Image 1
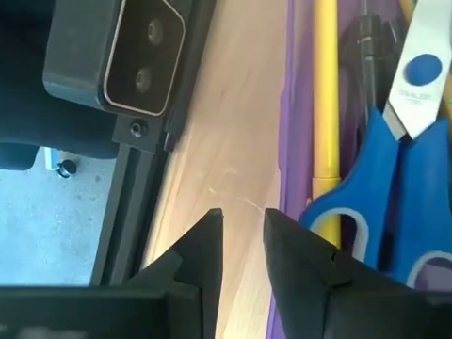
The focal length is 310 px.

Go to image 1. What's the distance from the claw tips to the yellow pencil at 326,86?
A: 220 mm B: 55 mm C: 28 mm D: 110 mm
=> B
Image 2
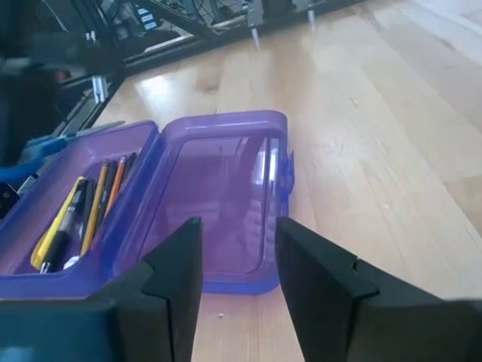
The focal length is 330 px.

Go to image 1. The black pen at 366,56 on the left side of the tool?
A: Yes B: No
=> B
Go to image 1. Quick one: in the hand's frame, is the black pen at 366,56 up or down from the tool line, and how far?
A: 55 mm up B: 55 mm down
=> A
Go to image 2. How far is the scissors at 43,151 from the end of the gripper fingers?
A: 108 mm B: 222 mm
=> B
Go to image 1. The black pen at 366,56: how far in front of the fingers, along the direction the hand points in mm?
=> 13 mm
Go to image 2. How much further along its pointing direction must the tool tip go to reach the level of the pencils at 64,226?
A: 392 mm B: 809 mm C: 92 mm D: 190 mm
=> D
